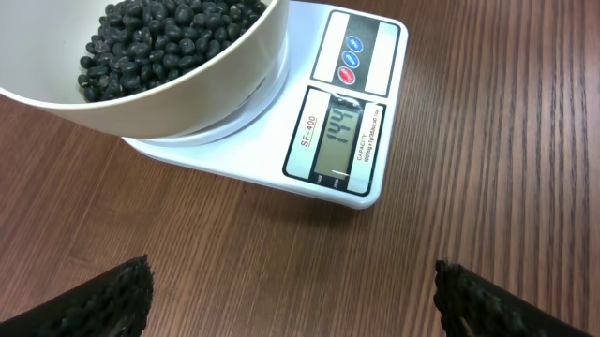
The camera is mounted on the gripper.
Width of the display located at (x=336, y=143) please. No need to be exact. Spell it out.
two centimetres
the depth at the bowl located at (x=49, y=28)? No need to be exact. Spell it out.
nineteen centimetres
How far are the small white square kitchen scale located at (x=301, y=143) and the bowl located at (x=49, y=28) from each other? No need to be exact. Spell it out.
eighteen centimetres
